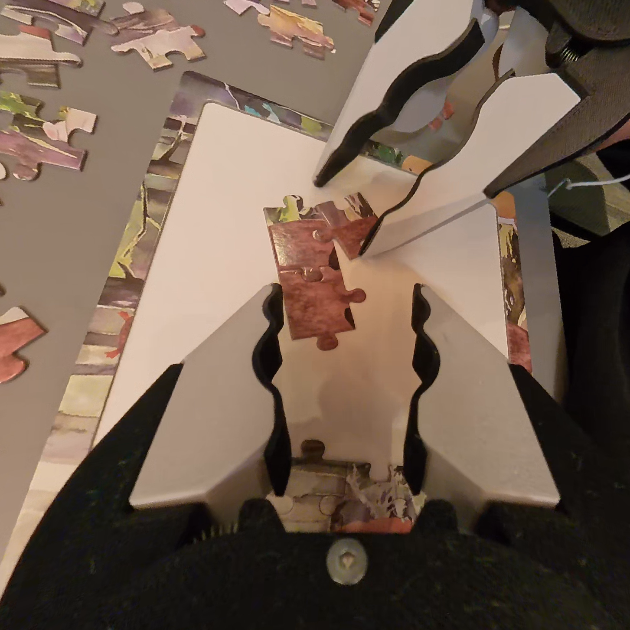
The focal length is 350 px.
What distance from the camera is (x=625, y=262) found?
0.207 metres

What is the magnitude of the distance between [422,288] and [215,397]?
84 millimetres

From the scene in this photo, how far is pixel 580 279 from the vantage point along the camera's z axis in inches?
8.67

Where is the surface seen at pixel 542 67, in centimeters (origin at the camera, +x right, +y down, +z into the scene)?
(8.8, -9.5, 12.8)

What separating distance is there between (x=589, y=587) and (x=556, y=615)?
10 millimetres

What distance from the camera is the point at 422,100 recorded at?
6.60 inches

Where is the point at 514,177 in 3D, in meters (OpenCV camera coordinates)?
(0.075, -0.051, 0.123)

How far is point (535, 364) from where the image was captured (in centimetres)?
19.1

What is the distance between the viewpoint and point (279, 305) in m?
0.127

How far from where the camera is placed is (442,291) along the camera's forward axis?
191mm

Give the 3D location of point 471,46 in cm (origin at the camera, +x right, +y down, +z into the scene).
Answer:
(6.1, -10.4, 13.2)

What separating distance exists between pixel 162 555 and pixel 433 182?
14.4 cm

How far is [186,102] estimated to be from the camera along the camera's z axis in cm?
18.7

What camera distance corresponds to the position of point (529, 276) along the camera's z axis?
0.701ft

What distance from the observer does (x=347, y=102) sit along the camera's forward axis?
0.158m

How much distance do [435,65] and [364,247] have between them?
79 mm

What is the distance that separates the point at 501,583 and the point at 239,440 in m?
0.051
